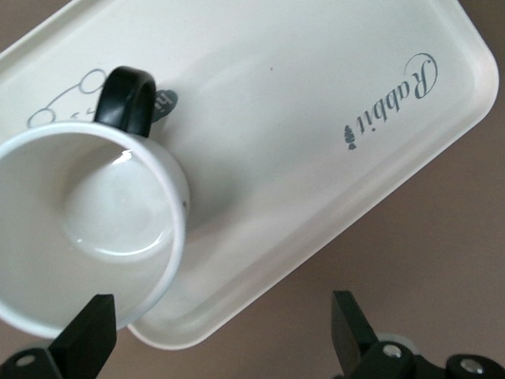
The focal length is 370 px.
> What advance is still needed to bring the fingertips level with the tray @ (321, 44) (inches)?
Something like 3.8 in.
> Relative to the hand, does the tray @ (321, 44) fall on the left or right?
Right, I think.
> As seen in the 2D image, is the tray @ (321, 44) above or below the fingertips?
The tray @ (321, 44) appears above the fingertips in the 2D image.
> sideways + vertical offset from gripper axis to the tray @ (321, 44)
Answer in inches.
Go 2.3 in to the right and 5.3 in up.
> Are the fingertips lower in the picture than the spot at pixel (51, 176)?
Yes.
